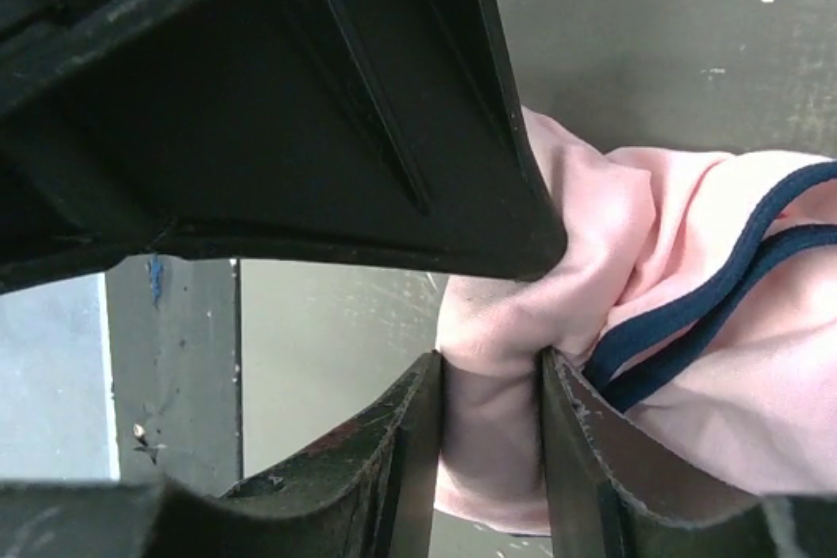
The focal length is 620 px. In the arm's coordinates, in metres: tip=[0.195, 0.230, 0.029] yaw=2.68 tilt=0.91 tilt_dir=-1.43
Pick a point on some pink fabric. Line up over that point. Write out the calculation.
Pink fabric: at (813, 395)
Where the gripper would land: (492, 369)
Error right in the image ≈ 0.068 m
Error up in the image ≈ 0.006 m (as if seen from straight overhead; perspective puts the point's pixel below the landing spot)
Image right, in the arm's axes = (cos(yaw), sin(yaw)) = (cos(2.68), sin(2.68)) = (-0.895, 0.445)
Image up, in the arm's axes = (-sin(yaw), cos(yaw)) = (-0.445, -0.895)
Move = error right × image right + error up × image up = 0.068 × (-0.895, 0.445) + 0.006 × (-0.445, -0.895) = (-0.064, 0.025) m
Goal = tip + move = (0.195, 0.230) + (-0.064, 0.025) = (0.131, 0.255) m
Distance to move = √((-0.064)² + 0.025²) = 0.069 m
Lined up to begin with (within 0.02 m)? 0.069 ≥ 0.02, so no
